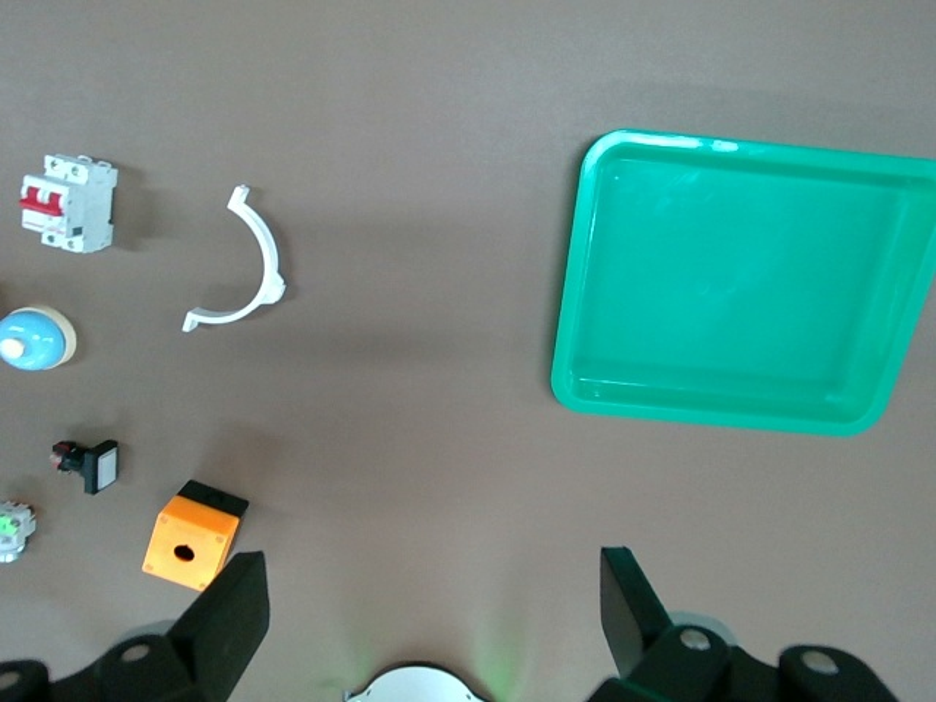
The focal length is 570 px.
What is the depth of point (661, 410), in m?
0.558
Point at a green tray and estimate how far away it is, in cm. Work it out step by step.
Pixel: (749, 278)
Edges: (732, 425), (762, 144)
Apparent span = √((762 - 732)² + (425 - 144)²) = 283 px
Actual span ≈ 26.3 cm
Distance = focal length × actual span / apparent span = 570 × 26.3 / 283 = 53.0 cm
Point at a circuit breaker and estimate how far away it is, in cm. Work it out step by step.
Pixel: (66, 204)
Edges: (63, 249), (71, 156)
Apparent span = √((71 - 63)² + (249 - 156)²) = 93 px
Actual span ≈ 8.1 cm
Distance = focal length × actual span / apparent span = 570 × 8.1 / 93 = 49.6 cm
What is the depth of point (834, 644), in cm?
68.0
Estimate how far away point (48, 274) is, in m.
0.550
